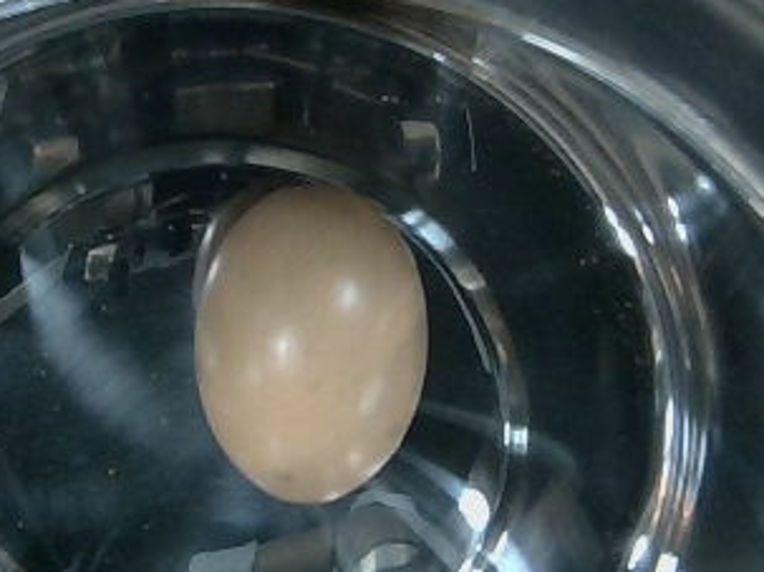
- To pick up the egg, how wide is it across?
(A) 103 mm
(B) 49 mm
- (B)
